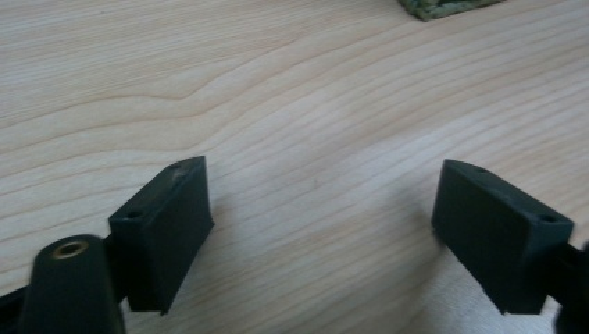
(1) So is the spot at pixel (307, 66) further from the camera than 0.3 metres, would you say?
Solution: No
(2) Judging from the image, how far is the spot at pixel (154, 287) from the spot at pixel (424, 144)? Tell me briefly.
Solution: Close to 0.100 metres.
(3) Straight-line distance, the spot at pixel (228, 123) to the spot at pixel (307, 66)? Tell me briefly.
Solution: Just about 0.044 metres.
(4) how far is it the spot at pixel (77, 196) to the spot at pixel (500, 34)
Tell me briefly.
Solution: Looks like 0.194 metres.
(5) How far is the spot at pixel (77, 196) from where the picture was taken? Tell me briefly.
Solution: Around 0.104 metres.
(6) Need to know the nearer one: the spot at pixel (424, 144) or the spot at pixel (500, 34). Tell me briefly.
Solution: I'd say the spot at pixel (424, 144).
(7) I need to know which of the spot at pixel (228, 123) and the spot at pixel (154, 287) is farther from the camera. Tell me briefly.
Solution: Farther: the spot at pixel (228, 123)
